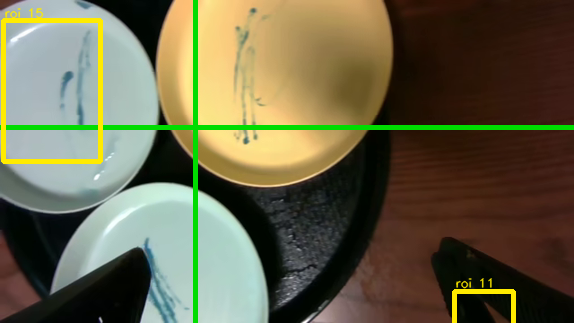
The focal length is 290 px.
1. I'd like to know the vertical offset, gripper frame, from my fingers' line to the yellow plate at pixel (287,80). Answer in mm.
up by 33 mm
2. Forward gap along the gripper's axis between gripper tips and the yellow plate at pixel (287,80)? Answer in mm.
159 mm
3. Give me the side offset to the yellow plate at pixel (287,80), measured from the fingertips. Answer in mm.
right by 2 mm
